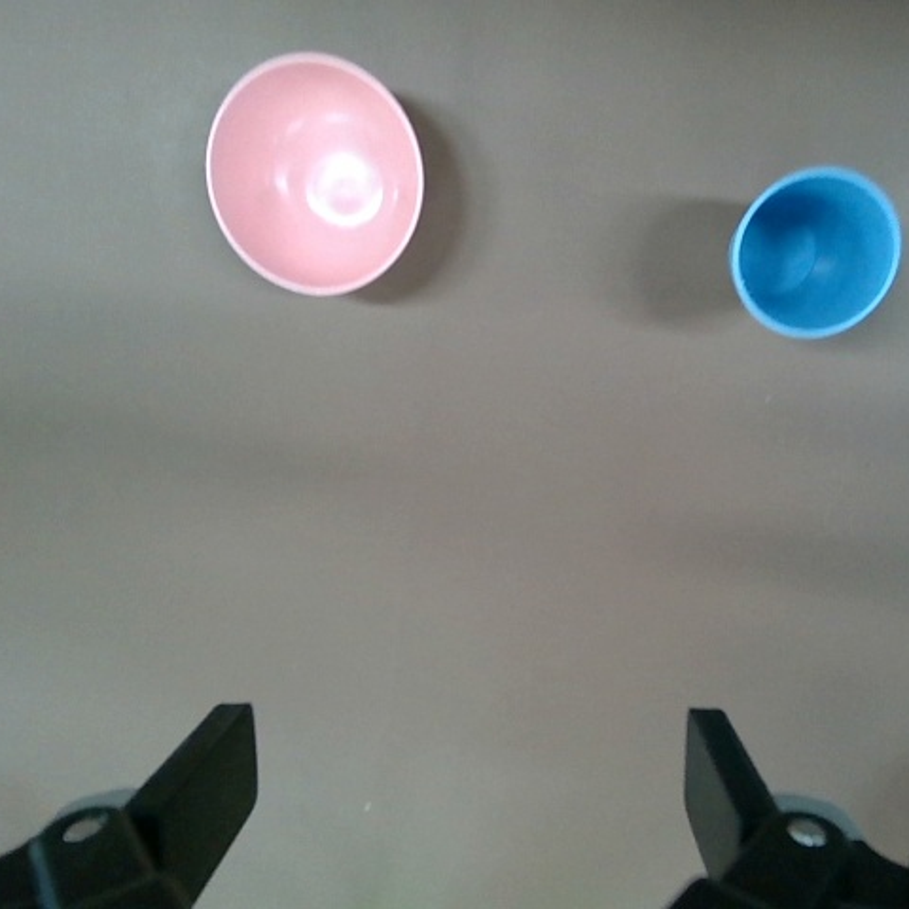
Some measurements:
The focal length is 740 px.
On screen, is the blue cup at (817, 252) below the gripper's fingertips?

No.

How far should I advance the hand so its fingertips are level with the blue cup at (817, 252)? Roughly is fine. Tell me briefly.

The blue cup at (817, 252): 32 centimetres.

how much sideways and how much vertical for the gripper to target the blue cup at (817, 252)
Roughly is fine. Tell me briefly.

Shift 20 centimetres right and 15 centimetres up.

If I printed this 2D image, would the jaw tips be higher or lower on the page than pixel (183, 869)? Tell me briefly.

The jaw tips are higher in the 2D image.

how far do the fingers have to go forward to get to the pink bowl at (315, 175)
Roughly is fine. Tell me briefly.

Looks like 35 centimetres.

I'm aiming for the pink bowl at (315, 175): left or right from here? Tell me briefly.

The answer is left.

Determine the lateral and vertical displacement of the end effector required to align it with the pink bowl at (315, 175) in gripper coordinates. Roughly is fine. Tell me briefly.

Move the gripper 13 centimetres left and 21 centimetres up.

